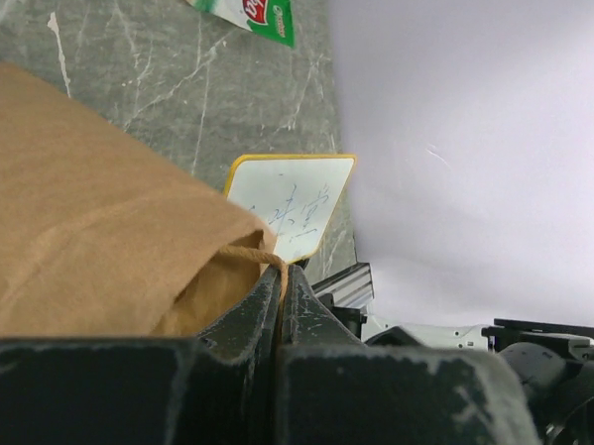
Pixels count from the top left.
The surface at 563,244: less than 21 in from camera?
no
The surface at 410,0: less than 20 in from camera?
no
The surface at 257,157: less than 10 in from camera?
no
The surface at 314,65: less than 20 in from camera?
no
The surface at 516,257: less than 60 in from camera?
yes
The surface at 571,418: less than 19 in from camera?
yes
